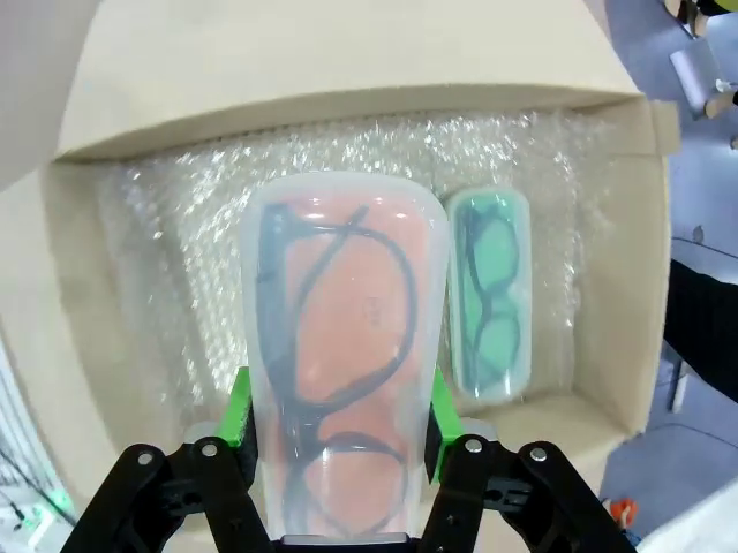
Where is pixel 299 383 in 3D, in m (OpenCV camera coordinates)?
(-0.022, 0.031, 0.130)

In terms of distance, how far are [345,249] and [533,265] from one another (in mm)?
234

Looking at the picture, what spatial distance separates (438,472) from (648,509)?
234.2 cm

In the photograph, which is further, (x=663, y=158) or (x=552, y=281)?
(x=552, y=281)

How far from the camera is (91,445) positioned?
0.705 ft

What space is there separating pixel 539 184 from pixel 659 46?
1457 mm

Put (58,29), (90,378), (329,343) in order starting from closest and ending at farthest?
(329,343) → (90,378) → (58,29)

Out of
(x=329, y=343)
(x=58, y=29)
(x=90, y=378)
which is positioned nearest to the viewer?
(x=329, y=343)

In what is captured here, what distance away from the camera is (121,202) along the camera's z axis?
0.237m

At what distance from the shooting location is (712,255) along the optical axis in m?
1.326

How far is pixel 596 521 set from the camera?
0.078m

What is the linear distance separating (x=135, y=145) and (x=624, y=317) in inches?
13.68

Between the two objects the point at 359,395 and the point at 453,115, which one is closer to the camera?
the point at 359,395

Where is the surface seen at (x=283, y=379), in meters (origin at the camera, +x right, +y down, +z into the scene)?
(-0.028, 0.030, 0.129)

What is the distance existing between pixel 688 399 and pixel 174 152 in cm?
210.9

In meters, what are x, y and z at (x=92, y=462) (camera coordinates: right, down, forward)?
(-0.189, 0.122, 0.223)

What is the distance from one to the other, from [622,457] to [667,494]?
60.6 cm

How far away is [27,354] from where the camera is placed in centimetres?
21.7

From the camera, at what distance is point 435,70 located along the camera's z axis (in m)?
0.189

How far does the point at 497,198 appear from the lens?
0.280 meters

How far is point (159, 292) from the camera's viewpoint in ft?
0.885

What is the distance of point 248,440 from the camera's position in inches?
4.80
